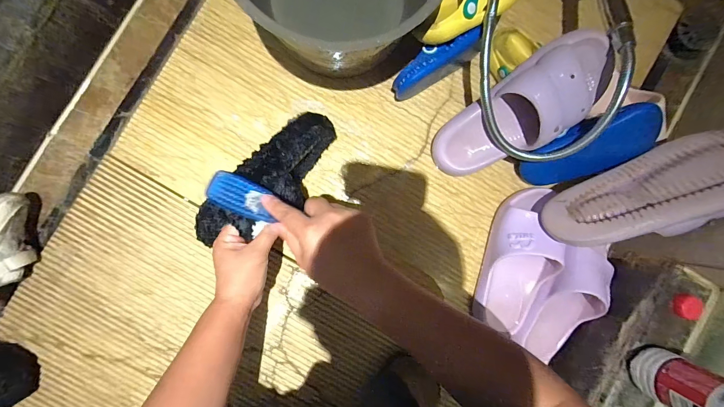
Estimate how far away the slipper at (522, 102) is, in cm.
43.9
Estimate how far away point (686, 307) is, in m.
0.412
